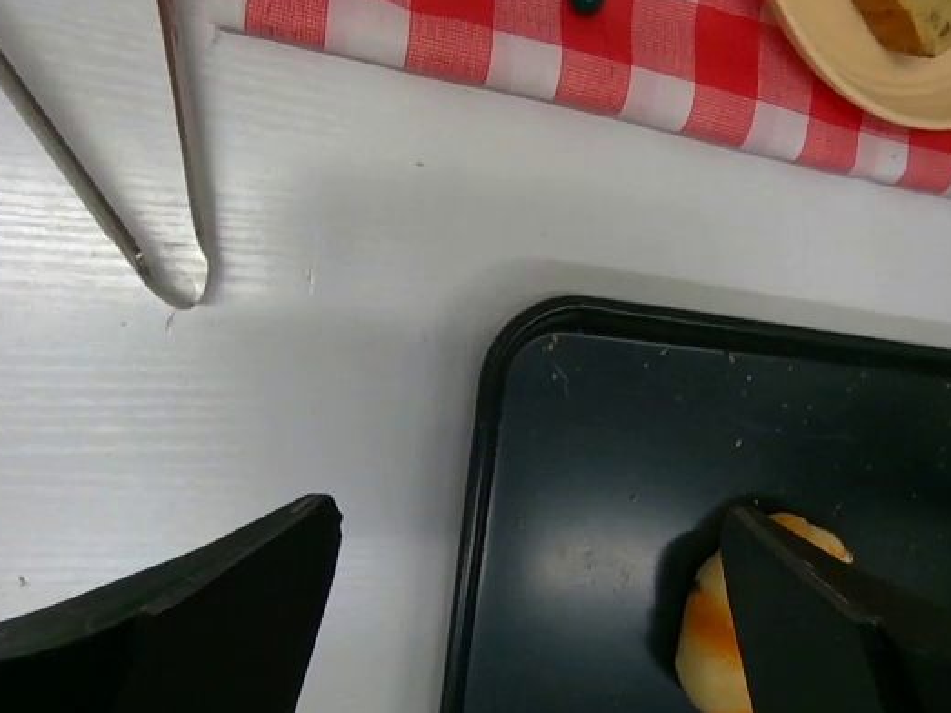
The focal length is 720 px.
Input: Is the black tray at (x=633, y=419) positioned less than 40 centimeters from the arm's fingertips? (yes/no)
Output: yes
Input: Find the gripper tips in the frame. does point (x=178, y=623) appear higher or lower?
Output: lower
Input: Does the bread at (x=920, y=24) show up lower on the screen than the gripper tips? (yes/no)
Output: no
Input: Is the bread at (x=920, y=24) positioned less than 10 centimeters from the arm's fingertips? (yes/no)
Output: no
